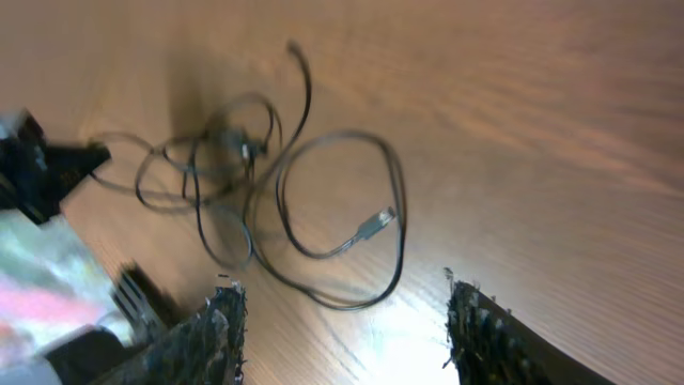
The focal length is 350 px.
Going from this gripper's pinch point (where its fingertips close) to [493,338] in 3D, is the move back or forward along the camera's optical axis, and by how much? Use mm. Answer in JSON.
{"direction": "back", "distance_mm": 26}

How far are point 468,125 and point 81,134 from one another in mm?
850

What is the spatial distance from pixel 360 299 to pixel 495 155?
19.4 cm

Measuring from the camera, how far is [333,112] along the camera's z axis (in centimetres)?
41.6

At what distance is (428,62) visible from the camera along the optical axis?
36.0 cm

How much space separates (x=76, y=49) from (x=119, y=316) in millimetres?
576

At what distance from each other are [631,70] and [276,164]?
0.367 meters

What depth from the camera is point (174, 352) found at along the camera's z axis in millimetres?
66

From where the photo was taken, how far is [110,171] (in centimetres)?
70.4

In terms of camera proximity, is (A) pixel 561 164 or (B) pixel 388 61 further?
(B) pixel 388 61

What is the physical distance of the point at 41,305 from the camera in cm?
87.6

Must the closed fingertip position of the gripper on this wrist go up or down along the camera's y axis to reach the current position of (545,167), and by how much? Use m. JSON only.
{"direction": "up", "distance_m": 0.055}

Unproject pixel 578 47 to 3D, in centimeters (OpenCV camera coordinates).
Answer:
(20.1, -12.0, 28.8)

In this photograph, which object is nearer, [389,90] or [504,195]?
[504,195]

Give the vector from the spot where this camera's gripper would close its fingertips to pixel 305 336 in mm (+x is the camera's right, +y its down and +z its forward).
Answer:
(-38, 130, 298)

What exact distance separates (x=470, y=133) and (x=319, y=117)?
7.23 inches

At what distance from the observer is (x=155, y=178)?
0.609 m

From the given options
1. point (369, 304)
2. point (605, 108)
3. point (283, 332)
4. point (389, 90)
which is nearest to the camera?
point (605, 108)

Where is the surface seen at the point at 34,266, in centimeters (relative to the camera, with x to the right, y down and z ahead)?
(-73.6, 18.4, 83.1)

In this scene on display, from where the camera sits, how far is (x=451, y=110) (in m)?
0.339

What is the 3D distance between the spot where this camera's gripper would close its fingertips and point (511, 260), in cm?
24.7

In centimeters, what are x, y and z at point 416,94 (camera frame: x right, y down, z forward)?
(8.1, -10.0, 36.2)

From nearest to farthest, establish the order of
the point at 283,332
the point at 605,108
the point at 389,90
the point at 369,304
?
the point at 605,108 < the point at 369,304 < the point at 389,90 < the point at 283,332

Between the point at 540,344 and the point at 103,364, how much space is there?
1.557 ft

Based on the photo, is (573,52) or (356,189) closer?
(573,52)

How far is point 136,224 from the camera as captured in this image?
62.2 centimetres

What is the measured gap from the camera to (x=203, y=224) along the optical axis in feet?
1.703
